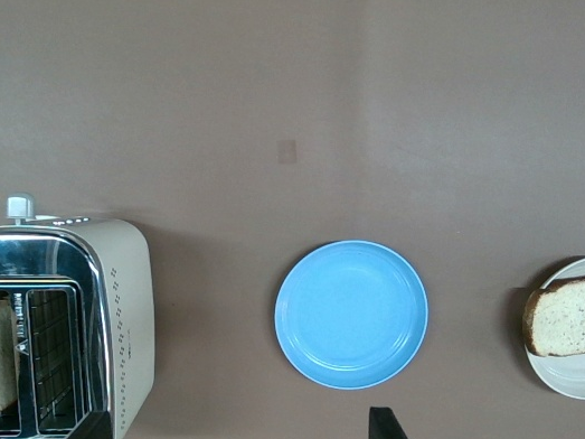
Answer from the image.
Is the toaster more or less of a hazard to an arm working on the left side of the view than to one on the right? more
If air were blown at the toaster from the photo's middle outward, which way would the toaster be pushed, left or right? left
